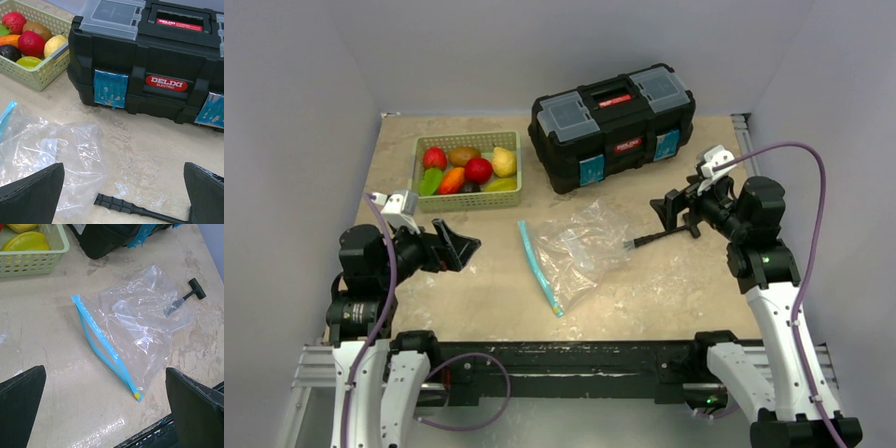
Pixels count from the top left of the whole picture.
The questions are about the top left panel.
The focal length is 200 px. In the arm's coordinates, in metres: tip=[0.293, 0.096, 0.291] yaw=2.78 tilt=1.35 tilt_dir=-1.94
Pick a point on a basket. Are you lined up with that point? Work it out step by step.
Basket: pixel (37, 77)
Spot straight below the gripper: (114, 221)
Offset right in the image ≈ -0.193 m
Offset up in the image ≈ 0.299 m
Image right, in the arm's axes = (cos(yaw), sin(yaw)) = (cos(2.78), sin(2.78)) = (-0.935, 0.354)
Image up, in the arm's axes = (-sin(yaw), cos(yaw)) = (-0.354, -0.935)
Move = offset right × image right + offset up × image up = -0.193 × (-0.935, 0.354) + 0.299 × (-0.354, -0.935) = (0.075, -0.348) m
Goal = tip + move = (0.293, 0.096) + (0.075, -0.348) = (0.368, -0.252) m
Distance to move = √(0.075² + (-0.348)²) = 0.356 m
Lined up (within 0.02 m)? 0.356 ≥ 0.02, so no
